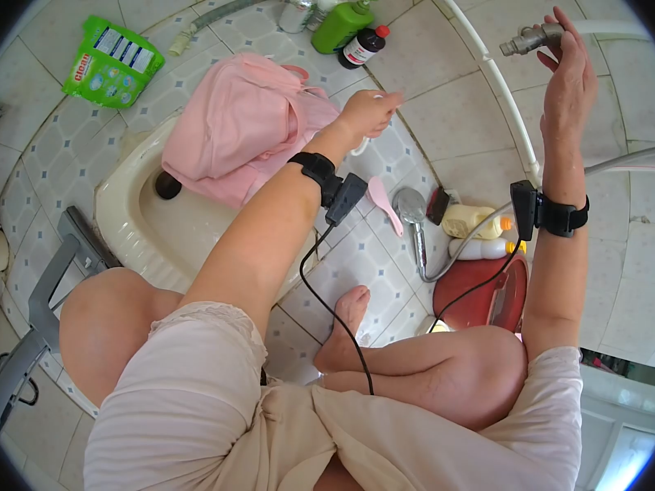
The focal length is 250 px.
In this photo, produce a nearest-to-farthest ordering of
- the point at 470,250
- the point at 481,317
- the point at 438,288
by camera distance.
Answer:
the point at 481,317 < the point at 470,250 < the point at 438,288

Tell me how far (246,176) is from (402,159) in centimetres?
44.2

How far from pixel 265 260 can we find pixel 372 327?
1.728 ft

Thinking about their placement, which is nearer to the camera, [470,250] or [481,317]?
[481,317]

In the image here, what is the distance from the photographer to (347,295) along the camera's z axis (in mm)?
593

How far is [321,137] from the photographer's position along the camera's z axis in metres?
0.307

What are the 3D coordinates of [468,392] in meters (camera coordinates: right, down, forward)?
(0.160, 0.167, 0.217)

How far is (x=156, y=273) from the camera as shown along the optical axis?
43.9 cm

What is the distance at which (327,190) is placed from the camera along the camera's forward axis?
0.997ft

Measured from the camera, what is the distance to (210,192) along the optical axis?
0.456m

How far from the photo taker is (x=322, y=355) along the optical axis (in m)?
0.577

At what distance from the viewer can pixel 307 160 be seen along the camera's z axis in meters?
0.289

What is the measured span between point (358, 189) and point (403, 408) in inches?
10.74

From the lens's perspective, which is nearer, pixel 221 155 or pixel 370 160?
pixel 221 155

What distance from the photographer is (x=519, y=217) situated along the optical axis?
0.234m

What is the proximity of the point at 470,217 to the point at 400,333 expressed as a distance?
417 millimetres

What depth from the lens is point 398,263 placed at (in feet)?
2.299

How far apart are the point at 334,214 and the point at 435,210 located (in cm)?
50.8

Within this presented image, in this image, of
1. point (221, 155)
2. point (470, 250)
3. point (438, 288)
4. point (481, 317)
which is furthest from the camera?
point (438, 288)

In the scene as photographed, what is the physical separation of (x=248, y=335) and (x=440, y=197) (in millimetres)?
702

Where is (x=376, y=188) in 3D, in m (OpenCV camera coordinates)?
(0.123, -0.144, 0.618)

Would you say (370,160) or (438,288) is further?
(438,288)

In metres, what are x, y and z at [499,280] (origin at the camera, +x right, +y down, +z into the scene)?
(0.446, 0.092, 0.538)
